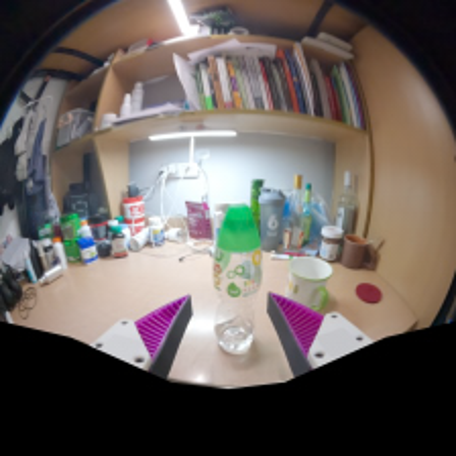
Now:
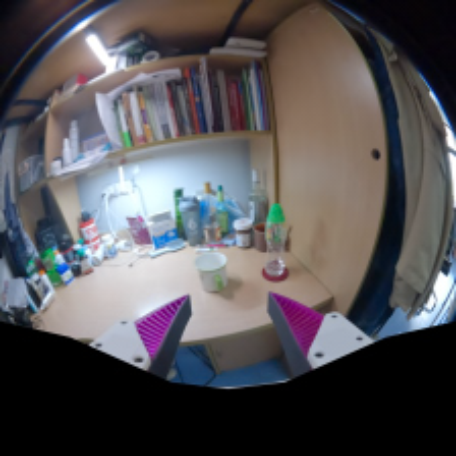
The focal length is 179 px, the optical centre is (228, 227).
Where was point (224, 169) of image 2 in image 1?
[305, 172]
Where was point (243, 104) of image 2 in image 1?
[338, 99]
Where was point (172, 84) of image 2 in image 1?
[265, 60]
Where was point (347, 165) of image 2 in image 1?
[445, 171]
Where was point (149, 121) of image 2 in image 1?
[239, 89]
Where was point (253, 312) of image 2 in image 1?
hidden
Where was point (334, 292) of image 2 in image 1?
[419, 316]
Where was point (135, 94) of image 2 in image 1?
[223, 60]
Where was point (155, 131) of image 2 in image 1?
[246, 101]
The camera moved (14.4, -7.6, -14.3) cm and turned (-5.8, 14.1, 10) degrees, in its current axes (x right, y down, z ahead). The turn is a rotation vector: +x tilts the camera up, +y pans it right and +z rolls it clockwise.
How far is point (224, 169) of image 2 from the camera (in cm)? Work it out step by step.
Match in image 1: (305, 172)
Lens distortion: too large to triangulate
Estimated depth ≈ 97.6 cm
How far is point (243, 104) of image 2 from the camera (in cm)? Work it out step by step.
Match in image 1: (338, 99)
Lens distortion: too large to triangulate
Estimated depth ≈ 57.6 cm
